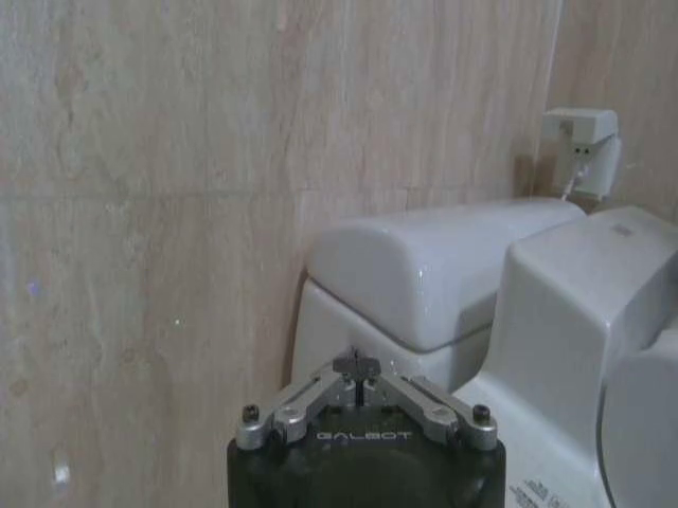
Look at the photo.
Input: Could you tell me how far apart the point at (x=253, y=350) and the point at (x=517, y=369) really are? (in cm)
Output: It's about 25.4 cm.
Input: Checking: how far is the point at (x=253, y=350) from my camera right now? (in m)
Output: 0.366 m from the camera.
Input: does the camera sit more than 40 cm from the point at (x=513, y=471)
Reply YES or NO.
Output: NO
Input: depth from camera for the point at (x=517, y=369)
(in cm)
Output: The point at (x=517, y=369) sits about 22.8 cm away.
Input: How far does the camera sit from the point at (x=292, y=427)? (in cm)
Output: I'd estimate 12.8 cm.
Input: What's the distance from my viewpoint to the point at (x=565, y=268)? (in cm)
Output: I'd say 22.8 cm.
